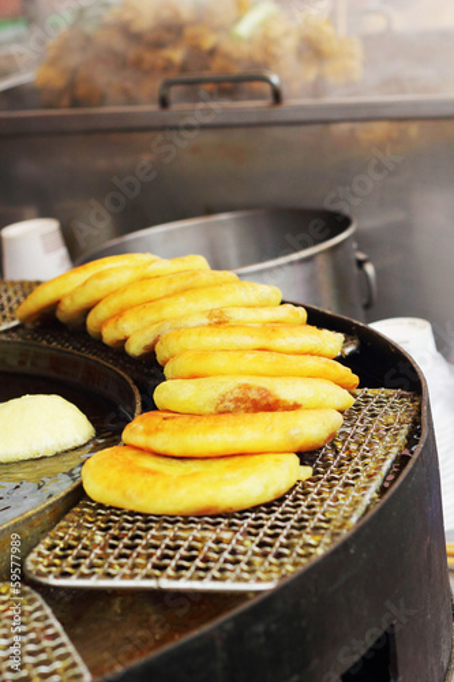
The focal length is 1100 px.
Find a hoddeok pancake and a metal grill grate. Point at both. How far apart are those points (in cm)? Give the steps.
Hoddeok pancake: at (188, 482), depth ~ 55.7 cm
Metal grill grate: at (236, 534), depth ~ 54.7 cm
Offset across the image ~ 3.4 cm
Depth offset = 55.7 - 54.7 = 1.0 cm
Straight-line distance = sqrt(offset across the image**2 + depth offset**2) = sqrt(3.4**2 + 1.0**2) = 3.5 cm
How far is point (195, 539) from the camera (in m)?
0.548
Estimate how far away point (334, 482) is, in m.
0.570
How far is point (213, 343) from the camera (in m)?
0.620
